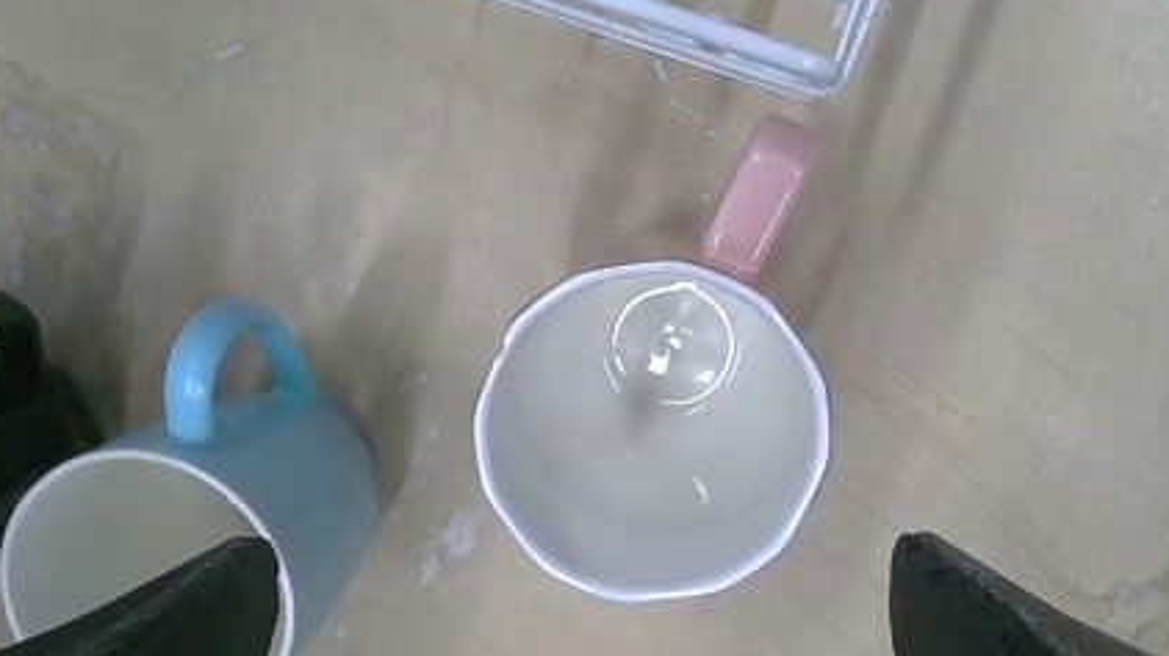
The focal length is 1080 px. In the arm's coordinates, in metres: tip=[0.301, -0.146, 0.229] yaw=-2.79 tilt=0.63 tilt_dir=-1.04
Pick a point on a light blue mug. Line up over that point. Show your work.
Light blue mug: at (272, 466)
Spot straight below the gripper: (692, 316)
Gap right in the picture ≈ -0.111 m
Gap up in the picture ≈ -0.032 m
Picture right, in the arm's axes = (cos(yaw), sin(yaw)) = (cos(-2.79), sin(-2.79)) = (-0.939, -0.344)
Picture up, in the arm's axes = (-sin(yaw), cos(yaw)) = (0.344, -0.939)
Move = gap right × picture right + gap up × picture up = -0.111 × (-0.939, -0.344) + (-0.032) × (0.344, -0.939) = (0.093, 0.068) m
Target = tip + move = (0.301, -0.146) + (0.093, 0.068) = (0.394, -0.078) m
Distance to move = √(0.093² + 0.068²) = 0.115 m
Lined up before moving (within 0.02 m)? 0.115 ≥ 0.02, so no
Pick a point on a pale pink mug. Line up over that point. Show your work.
Pale pink mug: at (655, 405)
Spot straight below the gripper: (692, 316)
Gap right in the picture ≈ -0.012 m
Gap up in the picture ≈ -0.031 m
Picture right, in the arm's axes = (cos(yaw), sin(yaw)) = (cos(-2.79), sin(-2.79)) = (-0.939, -0.344)
Picture up, in the arm's axes = (-sin(yaw), cos(yaw)) = (0.344, -0.939)
Move = gap right × picture right + gap up × picture up = -0.012 × (-0.939, -0.344) + (-0.031) × (0.344, -0.939) = (0.001, 0.033) m
Target = tip + move = (0.301, -0.146) + (0.001, 0.033) = (0.302, -0.113) m
Distance to move = √(0.001² + 0.033²) = 0.033 m
Lined up before moving (within 0.02 m)? 0.033 ≥ 0.02, so no
